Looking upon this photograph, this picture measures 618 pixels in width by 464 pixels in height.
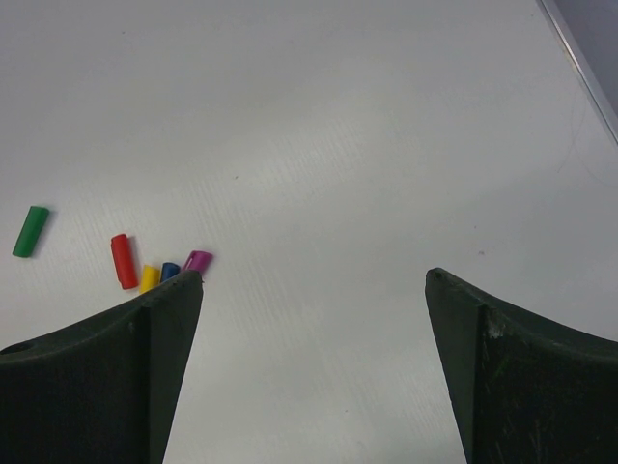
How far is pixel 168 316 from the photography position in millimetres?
117

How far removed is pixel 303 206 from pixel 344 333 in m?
0.103

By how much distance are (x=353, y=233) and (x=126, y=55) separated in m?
0.244

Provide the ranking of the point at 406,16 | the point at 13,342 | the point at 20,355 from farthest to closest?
the point at 406,16 > the point at 13,342 > the point at 20,355

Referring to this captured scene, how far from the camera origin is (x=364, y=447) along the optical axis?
27.4 cm

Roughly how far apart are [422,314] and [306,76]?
0.213 m

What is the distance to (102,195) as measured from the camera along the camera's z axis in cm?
30.2

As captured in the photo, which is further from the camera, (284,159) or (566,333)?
(284,159)

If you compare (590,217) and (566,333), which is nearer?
(566,333)

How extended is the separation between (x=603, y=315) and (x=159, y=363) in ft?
1.046

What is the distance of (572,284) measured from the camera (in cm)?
28.9

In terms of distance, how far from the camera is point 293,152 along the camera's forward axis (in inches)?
12.02

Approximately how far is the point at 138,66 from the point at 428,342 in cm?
32.6

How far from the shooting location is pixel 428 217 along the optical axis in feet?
0.975

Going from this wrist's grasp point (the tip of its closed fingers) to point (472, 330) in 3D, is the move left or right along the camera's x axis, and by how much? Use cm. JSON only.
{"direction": "right", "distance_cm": 4.5}

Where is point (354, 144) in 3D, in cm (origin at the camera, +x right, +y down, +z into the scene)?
(3.2, -7.4, 30.6)

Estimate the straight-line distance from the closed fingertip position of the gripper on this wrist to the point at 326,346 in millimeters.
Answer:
151

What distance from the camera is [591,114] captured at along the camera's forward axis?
0.310 meters

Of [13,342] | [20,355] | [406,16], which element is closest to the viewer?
[20,355]

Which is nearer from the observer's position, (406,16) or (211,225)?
(211,225)

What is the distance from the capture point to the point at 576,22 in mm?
333

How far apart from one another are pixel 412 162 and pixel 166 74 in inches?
8.56

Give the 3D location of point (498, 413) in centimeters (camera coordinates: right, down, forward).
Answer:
(4.4, 4.3, 9.1)

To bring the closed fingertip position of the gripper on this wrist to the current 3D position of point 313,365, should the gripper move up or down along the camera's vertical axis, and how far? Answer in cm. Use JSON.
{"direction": "down", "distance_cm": 8.0}

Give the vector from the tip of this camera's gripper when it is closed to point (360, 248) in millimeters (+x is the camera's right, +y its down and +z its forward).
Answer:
(36, -7, 145)

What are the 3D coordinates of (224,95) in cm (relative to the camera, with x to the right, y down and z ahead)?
(-7.5, -11.7, 31.3)

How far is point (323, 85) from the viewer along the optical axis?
1.027ft
